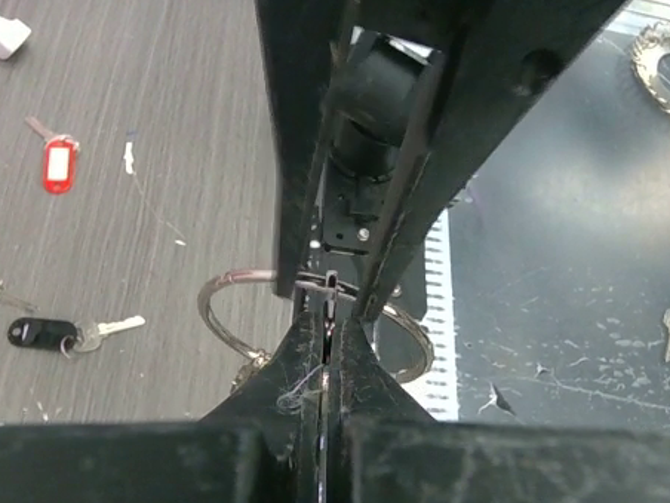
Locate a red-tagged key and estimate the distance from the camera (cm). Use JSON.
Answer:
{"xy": [60, 163], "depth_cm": 47.4}

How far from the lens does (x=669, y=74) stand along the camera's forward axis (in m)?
0.70

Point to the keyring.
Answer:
[226,321]

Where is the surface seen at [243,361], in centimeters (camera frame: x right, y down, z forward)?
(-7.0, 8.4, 44.1)

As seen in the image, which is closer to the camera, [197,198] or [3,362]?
[3,362]

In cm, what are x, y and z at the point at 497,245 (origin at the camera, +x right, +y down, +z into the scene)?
(15.0, -0.5, 53.7)

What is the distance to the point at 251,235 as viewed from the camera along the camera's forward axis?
1.606 ft

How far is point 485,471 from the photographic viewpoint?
3.2 centimetres

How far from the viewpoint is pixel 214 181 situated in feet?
1.65

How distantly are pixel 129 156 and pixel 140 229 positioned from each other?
0.07 m

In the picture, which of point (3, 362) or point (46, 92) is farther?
point (46, 92)

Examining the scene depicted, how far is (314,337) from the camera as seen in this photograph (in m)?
0.12

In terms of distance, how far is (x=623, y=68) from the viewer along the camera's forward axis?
2.266 ft

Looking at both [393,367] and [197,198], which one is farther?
[197,198]

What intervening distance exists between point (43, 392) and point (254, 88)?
326 millimetres

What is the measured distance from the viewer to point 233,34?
22.94 inches

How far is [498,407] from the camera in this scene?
0.47 metres

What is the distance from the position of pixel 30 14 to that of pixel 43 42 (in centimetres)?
3.7

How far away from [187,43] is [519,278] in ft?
1.27
